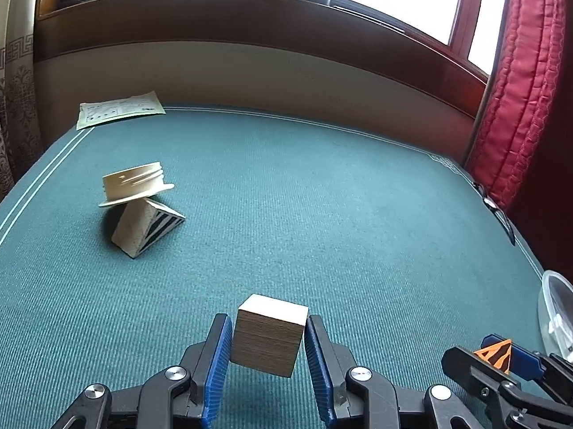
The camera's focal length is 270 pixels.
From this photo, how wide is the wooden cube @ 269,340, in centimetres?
approximately 3.0 centimetres

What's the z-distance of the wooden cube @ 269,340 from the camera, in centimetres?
approximately 11.4 centimetres

